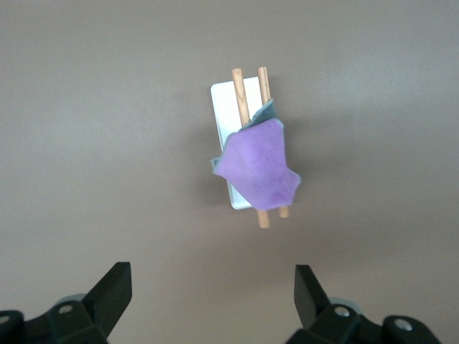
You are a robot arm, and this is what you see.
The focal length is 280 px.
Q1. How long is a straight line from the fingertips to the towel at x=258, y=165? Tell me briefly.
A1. The towel at x=258, y=165 lies roughly 267mm from the fingertips.

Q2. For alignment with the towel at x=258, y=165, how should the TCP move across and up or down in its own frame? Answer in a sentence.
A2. It's 50mm to the right and 55mm up in the gripper's frame.

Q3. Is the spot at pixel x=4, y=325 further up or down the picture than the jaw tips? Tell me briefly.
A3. In the picture, the spot at pixel x=4, y=325 appears further down.

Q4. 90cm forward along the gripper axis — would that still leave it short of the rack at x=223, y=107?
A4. No.

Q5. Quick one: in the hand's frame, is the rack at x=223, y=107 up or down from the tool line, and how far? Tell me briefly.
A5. Move the gripper 156mm up.

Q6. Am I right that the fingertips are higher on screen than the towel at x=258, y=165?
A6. No.

